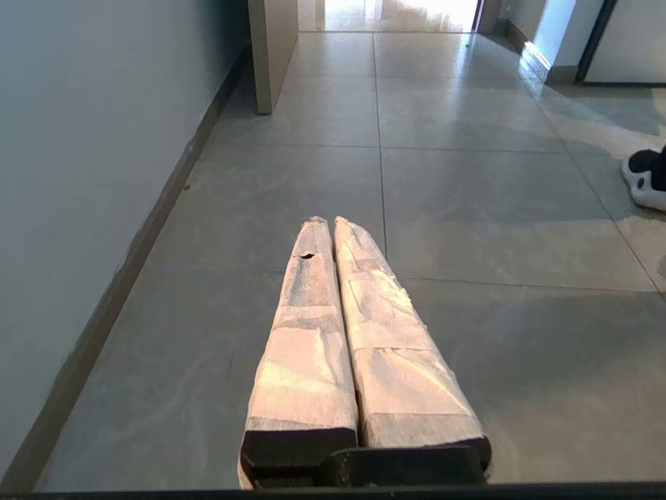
(1) Do you have the tiles in sight?
Solution: Yes
(2) Report the depth value at the spot at pixel (449,214). [metres] Digits only.
Solution: 1.30
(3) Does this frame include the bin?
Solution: No
(4) Checking: how far is the spot at pixel (559,198) from my camera right now? [metres] Digits only.
Solution: 1.38
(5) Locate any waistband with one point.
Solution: Not found
